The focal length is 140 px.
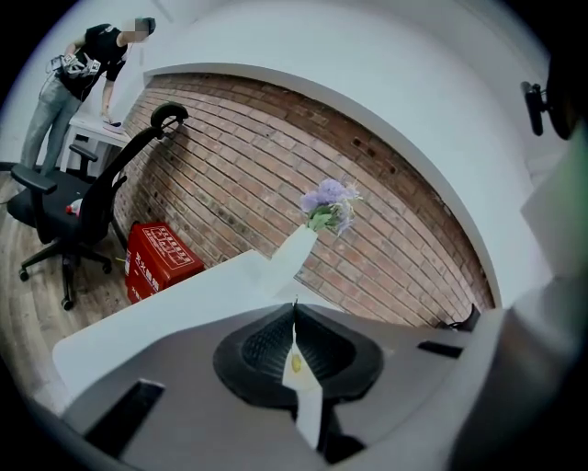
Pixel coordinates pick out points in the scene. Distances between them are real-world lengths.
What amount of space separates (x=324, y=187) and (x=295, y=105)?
575mm

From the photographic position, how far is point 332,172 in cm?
52.2

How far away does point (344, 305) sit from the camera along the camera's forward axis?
56.6 centimetres

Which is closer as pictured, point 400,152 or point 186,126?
point 400,152

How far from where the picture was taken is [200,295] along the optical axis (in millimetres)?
226

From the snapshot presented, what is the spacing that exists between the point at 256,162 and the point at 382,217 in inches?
22.89

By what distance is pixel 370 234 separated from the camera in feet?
1.737

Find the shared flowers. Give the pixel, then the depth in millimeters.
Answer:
(329,204), 268 millimeters

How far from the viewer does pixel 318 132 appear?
1.672ft

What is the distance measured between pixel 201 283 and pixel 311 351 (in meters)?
0.267

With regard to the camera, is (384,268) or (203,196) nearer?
(384,268)

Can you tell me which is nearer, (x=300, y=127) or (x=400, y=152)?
(x=400, y=152)

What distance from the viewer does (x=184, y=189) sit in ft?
1.950

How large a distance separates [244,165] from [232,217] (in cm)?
23.7

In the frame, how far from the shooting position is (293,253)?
0.328 metres

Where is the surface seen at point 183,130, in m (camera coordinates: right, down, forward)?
(-0.650, -0.614, 0.569)

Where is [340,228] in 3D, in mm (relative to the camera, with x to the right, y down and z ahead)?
(106, -13, 307)

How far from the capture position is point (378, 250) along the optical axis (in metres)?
0.532
